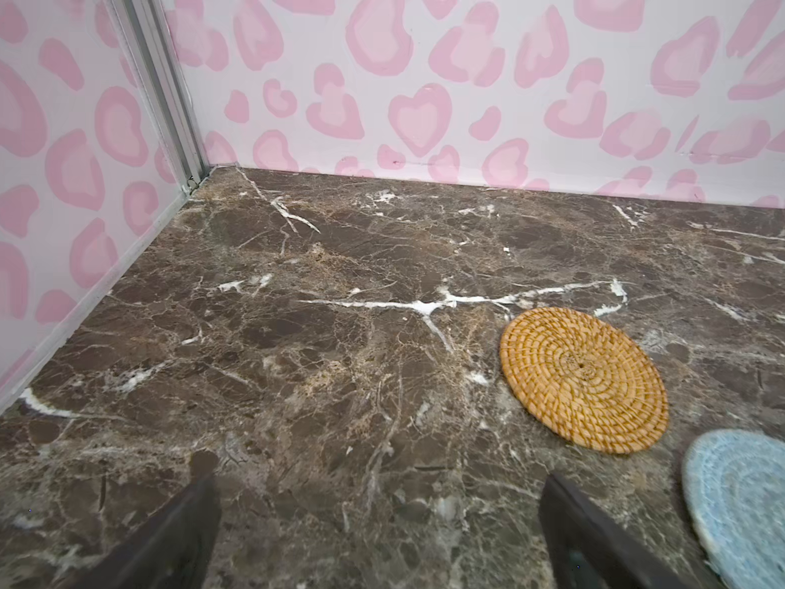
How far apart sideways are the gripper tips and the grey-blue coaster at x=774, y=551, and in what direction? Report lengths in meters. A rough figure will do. My estimate is 0.20 meters right.
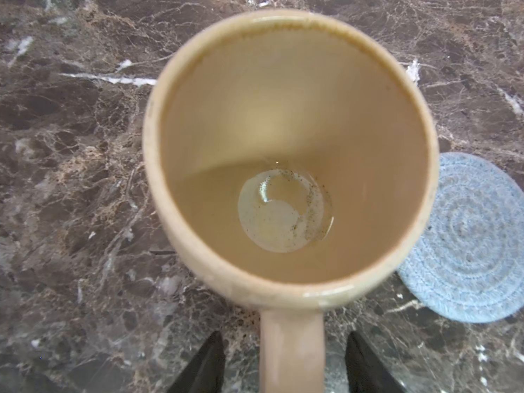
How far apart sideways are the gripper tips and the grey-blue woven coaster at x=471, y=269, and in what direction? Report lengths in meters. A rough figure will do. My estimate is 0.12 meters right.
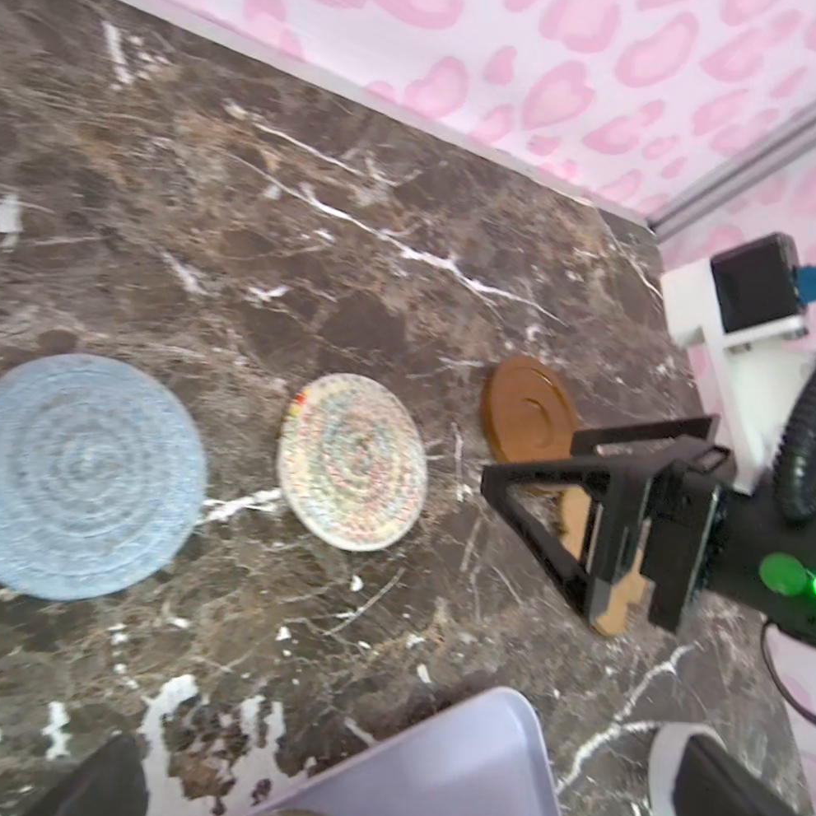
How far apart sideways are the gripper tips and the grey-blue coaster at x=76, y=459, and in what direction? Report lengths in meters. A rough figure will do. My estimate is 0.15 meters left.
